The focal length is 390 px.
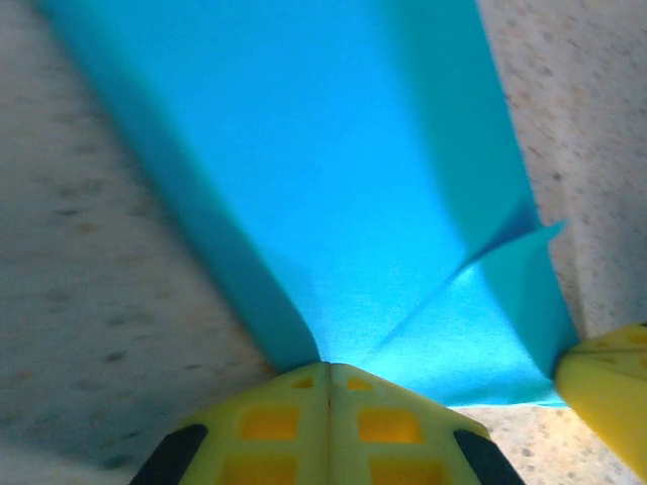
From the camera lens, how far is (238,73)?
0.262ft

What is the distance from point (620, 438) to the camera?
119 mm

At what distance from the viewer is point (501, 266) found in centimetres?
12.1

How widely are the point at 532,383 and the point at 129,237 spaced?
0.132 metres

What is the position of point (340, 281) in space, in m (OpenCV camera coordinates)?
(0.004, 0.009, 0.093)

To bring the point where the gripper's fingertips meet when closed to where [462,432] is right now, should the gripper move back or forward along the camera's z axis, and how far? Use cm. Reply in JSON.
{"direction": "back", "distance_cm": 3.1}

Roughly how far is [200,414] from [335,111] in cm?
6.9

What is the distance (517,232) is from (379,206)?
55 millimetres

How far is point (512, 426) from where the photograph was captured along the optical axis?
131mm

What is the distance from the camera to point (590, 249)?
0.152 m

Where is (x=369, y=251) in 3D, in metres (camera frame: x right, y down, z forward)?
(0.011, 0.002, 0.097)

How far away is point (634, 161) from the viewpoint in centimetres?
16.8

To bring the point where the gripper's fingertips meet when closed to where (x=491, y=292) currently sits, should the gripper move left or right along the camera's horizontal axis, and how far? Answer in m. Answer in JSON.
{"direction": "right", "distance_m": 0.050}

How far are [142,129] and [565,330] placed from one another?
15.0 cm

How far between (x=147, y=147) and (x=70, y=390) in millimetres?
46

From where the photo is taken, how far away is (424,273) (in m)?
0.107

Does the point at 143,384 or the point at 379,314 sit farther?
the point at 379,314

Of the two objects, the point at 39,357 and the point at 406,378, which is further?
the point at 406,378

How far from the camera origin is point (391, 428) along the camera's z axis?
72 mm

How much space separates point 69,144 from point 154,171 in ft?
0.047

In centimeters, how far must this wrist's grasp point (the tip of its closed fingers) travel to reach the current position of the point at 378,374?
1.5

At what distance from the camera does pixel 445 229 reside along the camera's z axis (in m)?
0.110

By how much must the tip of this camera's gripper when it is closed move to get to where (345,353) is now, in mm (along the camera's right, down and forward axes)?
(4, -7, 2)

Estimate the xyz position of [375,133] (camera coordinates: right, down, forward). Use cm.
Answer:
(1.3, -2.7, 9.8)

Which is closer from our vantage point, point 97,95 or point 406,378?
point 97,95
